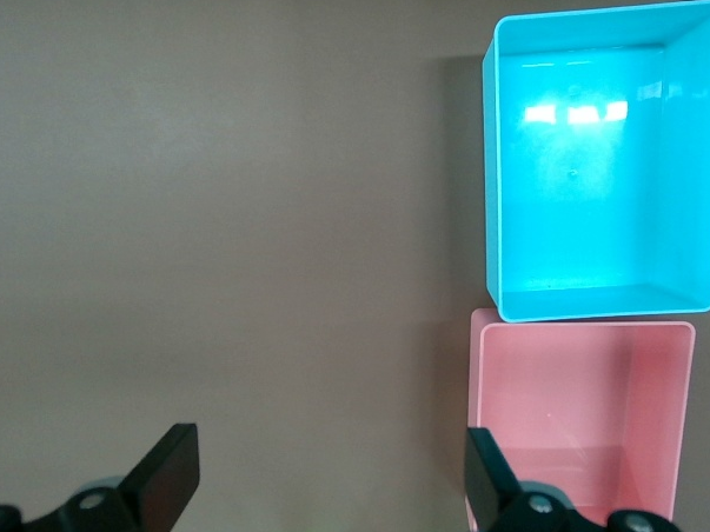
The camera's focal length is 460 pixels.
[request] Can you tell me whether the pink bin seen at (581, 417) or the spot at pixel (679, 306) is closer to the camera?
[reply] The spot at pixel (679, 306) is the nearer one.
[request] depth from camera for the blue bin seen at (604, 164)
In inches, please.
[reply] About 22.3 in.
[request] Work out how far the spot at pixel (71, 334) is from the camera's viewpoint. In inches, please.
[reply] 25.2 in.
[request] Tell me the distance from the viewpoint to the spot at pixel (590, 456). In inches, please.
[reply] About 24.9 in from the camera.
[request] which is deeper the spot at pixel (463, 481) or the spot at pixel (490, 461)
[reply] That's the spot at pixel (463, 481).
